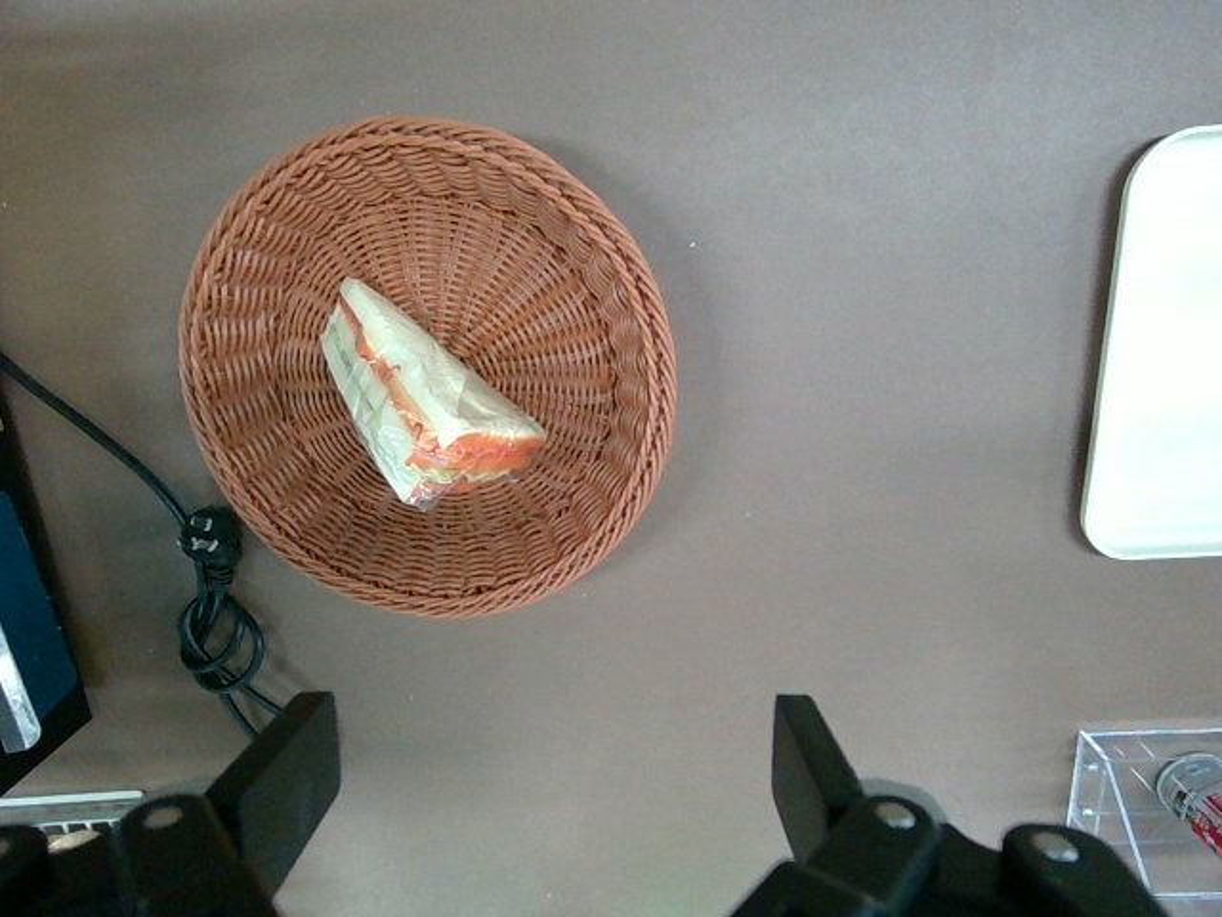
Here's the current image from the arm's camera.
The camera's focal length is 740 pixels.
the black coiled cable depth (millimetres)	545
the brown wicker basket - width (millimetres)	285
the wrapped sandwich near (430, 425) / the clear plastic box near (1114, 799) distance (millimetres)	578
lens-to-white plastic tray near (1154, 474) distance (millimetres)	479
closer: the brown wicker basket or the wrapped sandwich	wrapped sandwich
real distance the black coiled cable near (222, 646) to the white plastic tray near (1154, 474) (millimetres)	658
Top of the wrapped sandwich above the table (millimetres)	129
